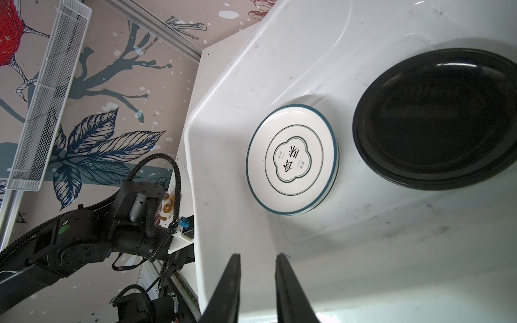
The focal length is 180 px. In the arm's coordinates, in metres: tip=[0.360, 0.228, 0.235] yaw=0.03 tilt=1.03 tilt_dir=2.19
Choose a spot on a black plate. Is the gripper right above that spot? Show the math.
Black plate: at (435, 125)
Going straight down, the gripper lands at: (363, 237)
Gap right in the image ≈ 0.099 m
Gap up in the image ≈ 0.117 m
Image right, in the arm's axes = (cos(yaw), sin(yaw)) = (cos(0.03), sin(0.03)) = (1.000, 0.030)
Image up, in the arm's axes = (-sin(yaw), cos(yaw)) = (-0.030, 1.000)
Move = gap right · image right + gap up · image up = 0.099 · (1.000, 0.030) + 0.117 · (-0.030, 1.000) = (0.095, 0.120) m
Target = tip + move = (0.360, 0.228) + (0.095, 0.120) = (0.455, 0.348) m
Distance to move = √(0.095² + 0.120²) = 0.153 m
Lined up (within 0.02 m)? 0.153 ≥ 0.02, so no
